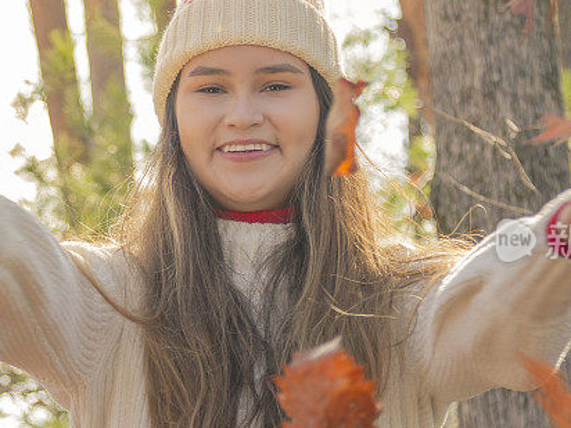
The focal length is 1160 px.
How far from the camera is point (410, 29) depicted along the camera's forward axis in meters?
5.65

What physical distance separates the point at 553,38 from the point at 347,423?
254cm

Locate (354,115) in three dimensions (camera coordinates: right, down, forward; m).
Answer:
(0.10, -0.14, 1.62)

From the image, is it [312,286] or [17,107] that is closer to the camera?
[312,286]

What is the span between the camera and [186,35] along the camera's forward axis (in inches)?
90.6

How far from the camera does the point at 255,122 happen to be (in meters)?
2.18

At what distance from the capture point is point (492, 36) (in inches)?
142

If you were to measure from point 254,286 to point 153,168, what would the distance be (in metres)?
0.42

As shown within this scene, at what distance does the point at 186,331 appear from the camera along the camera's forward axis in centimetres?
208

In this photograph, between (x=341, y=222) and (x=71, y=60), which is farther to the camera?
(x=71, y=60)

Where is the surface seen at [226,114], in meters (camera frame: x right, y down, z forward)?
(-0.11, -0.19, 2.20)

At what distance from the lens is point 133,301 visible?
214 cm

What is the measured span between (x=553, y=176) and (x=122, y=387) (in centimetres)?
191

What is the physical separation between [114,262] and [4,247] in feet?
1.72

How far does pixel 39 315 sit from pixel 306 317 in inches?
19.9

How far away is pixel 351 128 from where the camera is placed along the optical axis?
1.61 metres

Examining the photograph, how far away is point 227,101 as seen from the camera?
223 cm

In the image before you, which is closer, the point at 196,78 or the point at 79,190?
the point at 196,78

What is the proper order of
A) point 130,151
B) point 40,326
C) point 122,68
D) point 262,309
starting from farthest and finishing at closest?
1. point 122,68
2. point 130,151
3. point 262,309
4. point 40,326

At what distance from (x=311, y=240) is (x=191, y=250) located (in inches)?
8.9

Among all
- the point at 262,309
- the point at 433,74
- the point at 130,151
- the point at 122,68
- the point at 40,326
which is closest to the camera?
the point at 40,326

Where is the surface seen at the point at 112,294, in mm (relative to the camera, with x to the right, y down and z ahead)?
(-315, 147, 2105)

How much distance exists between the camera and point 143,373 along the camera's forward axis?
2081mm
